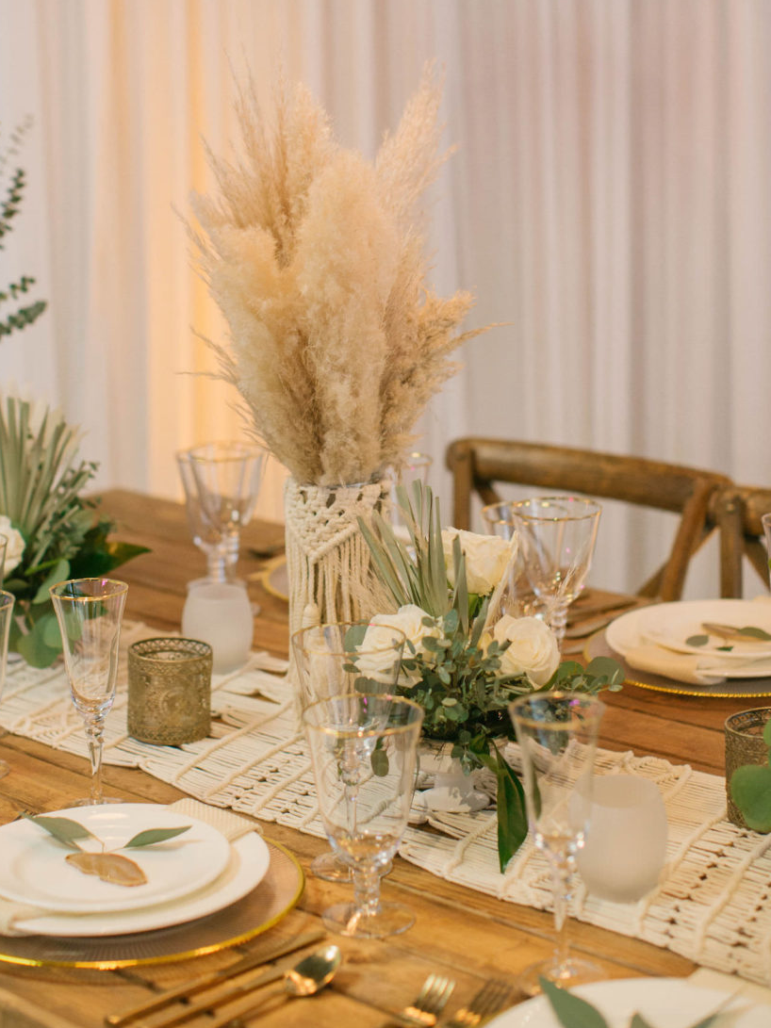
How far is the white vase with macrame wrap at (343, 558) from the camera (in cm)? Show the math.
Edges: (290, 478), (290, 636)
Actual size ~ 14.9 cm
Apparent size = 636 - 478 = 158 px
Focal length ~ 1410 px
Depth = focal length * actual size / apparent size = 1410 * 14.9 / 158 = 133.0 cm
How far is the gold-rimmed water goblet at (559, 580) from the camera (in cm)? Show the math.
Edges: (561, 495), (561, 649)
Actual size ~ 14.5 cm
Apparent size = 649 - 495 = 154 px
Depth = focal length * actual size / apparent size = 1410 * 14.5 / 154 = 132.8 cm
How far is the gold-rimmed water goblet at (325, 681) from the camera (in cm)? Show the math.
Edges: (360, 621), (314, 875)
Actual size ~ 19.6 cm
Apparent size = sqrt((360 - 314)**2 + (875 - 621)**2) = 258 px
Depth = focal length * actual size / apparent size = 1410 * 19.6 / 258 = 107.1 cm
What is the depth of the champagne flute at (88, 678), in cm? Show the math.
Edges: (72, 580), (102, 802)
Actual size ~ 18.6 cm
Apparent size = sqrt((102 - 72)**2 + (802 - 580)**2) = 224 px
Depth = focal length * actual size / apparent size = 1410 * 18.6 / 224 = 117.1 cm
